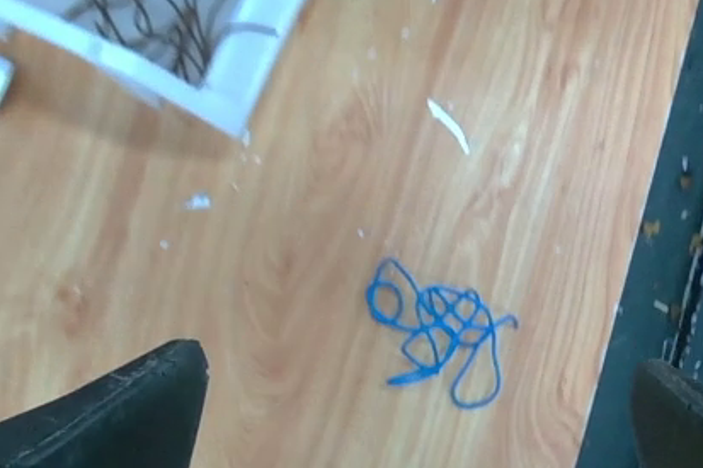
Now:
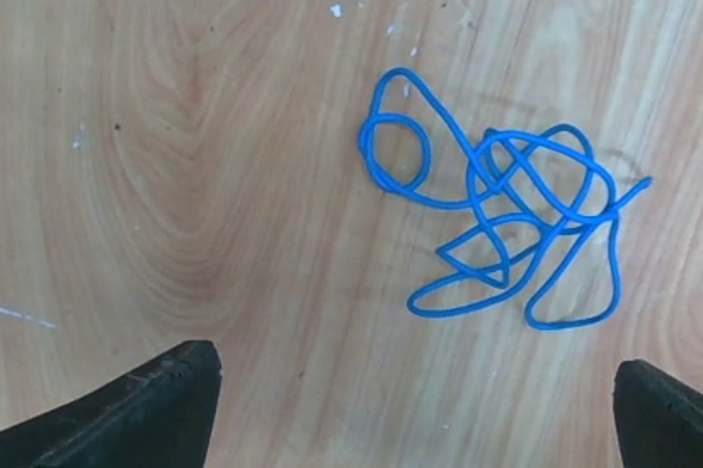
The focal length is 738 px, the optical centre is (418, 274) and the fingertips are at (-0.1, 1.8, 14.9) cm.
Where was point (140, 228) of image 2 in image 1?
[249, 336]
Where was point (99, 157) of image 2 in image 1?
[234, 297]
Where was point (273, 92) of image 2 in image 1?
[326, 271]
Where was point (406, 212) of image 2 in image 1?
[389, 335]
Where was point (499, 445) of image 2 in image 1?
out of view
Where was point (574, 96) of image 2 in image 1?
[477, 279]
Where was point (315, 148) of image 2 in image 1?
[344, 300]
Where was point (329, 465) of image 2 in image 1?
out of view
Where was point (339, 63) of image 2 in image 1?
[360, 258]
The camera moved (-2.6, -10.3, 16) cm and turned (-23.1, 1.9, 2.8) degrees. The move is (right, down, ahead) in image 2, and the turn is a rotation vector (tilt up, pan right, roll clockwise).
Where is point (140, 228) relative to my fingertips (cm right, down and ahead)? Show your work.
Match in image 1: (249, 336)
Lens distortion: small
Without the rotation = (249, 336) rotated by (23.1, -1.9, -2.8) degrees = (210, 39)
Shift in y = 39 - 228 = -189 px
Pixels from centre = 39 - 274 = -235 px
Depth = (focal length * move down - pixels from centre * move ahead) / shift = (738 * (-10.3) - (-235) * 16) / (-189) = (-7601.4 - (-3760)) / (-189) = -3841.4 / (-189) = 20.3 cm
Right of the camera = (x - centre x) * depth / focal length = (140 - 418) * 20.3 / 738 = -7.6 cm
Down from the camera = (y - centre y) * depth / focal length = (228 - 274) * 20.3 / 738 = -1.3 cm
Offset = (right, down, depth) - fingertips = (-7.6, -1.3, 20.3) - (-0.1, 1.8, 14.9) = (-7.5, -3.1, 5.4) cm
Between the fingers? no
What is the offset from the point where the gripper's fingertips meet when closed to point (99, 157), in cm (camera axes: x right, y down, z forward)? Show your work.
Match in image 1: (234, 297)
Lens distortion: small
Without the rotation = (234, 297) rotated by (23.1, -1.9, -2.8) degrees = (187, -4)
Shift in y = -4 - 157 = -161 px
Pixels from centre = -4 - 274 = -278 px
Depth = (focal length * move down - pixels from centre * move ahead) / shift = (738 * (-10.3) - (-278) * 16) / (-161) = (-7601.4 - (-4448)) / (-161) = -3153.4 / (-161) = 19.6 cm
Right of the camera = (x - centre x) * depth / focal length = (99 - 418) * 19.6 / 738 = -8.5 cm
Down from the camera = (y - centre y) * depth / focal length = (157 - 274) * 19.6 / 738 = -3.1 cm
Offset = (right, down, depth) - fingertips = (-8.5, -3.1, 19.6) - (-0.1, 1.8, 14.9) = (-8.4, -4.9, 4.7) cm
Between the fingers? no
